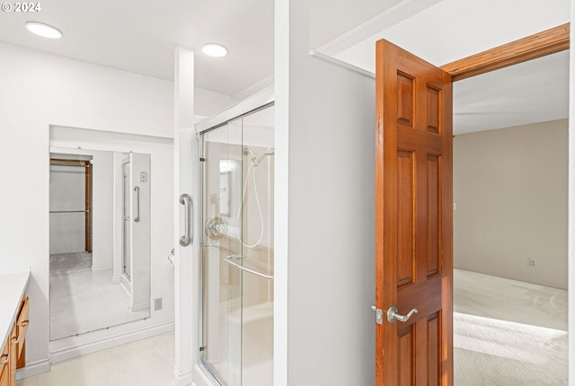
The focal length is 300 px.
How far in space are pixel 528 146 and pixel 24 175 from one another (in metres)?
6.04

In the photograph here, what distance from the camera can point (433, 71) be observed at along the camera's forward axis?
1.42m

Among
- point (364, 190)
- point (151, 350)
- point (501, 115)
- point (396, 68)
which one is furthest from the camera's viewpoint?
point (501, 115)

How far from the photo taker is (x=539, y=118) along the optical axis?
4.14 metres

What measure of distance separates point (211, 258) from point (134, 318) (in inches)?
54.1

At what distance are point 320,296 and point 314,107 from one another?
2.57ft

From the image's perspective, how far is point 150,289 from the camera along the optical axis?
298cm

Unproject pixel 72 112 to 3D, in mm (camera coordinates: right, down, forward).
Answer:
(-1810, -676, 2535)

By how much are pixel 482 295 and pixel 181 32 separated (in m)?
4.56

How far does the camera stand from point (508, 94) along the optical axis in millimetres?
3145

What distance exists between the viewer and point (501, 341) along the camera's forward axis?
262 centimetres

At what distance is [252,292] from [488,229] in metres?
5.09

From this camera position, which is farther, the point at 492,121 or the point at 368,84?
the point at 492,121

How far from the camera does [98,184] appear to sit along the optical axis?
9.21 ft

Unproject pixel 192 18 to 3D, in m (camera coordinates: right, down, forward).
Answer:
(-0.61, -1.13, 1.94)

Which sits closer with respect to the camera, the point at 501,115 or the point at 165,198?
the point at 165,198

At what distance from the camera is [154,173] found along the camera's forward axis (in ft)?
9.93

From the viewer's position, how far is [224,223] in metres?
2.06

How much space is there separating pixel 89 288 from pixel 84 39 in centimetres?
210

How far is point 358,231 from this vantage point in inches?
55.7

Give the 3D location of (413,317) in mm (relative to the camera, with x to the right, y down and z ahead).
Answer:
(551, 544, 1316)

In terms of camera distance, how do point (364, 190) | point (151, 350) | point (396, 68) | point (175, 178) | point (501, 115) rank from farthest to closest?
point (501, 115)
point (151, 350)
point (175, 178)
point (364, 190)
point (396, 68)

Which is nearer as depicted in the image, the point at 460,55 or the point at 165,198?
the point at 460,55
